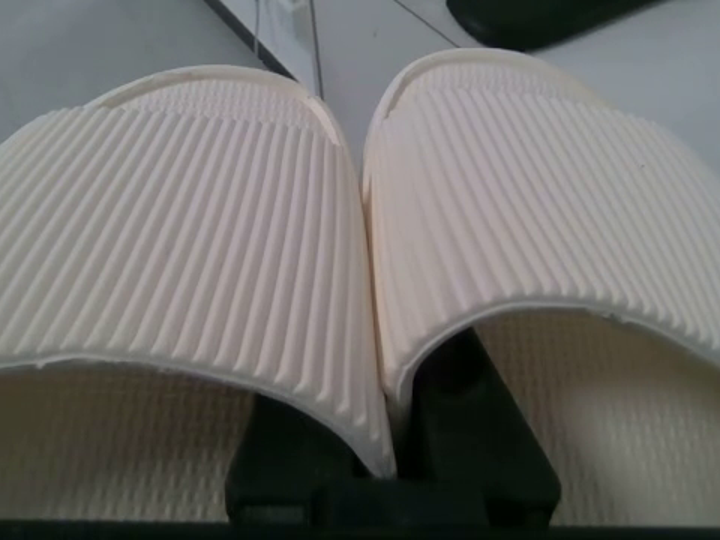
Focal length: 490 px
what depth is the point at [236, 78] at
Roughly is fine. Answer: 171 millimeters.
which one is more distant the point at [713, 92] or the point at [395, 96] Answer: The point at [713, 92].
How far away from the viewer does the point at [681, 102] sit? Roughly is fine. Answer: 301 millimeters.
Depth order question: does the point at [516, 74] come after the point at [704, 87] going away from the camera? Answer: No.
depth of the point at [560, 29]
Roughly is fine. Answer: 309 millimeters.
how far the point at [713, 92] from the point at [681, 102]
Roughly is fine. Answer: 24 millimeters.
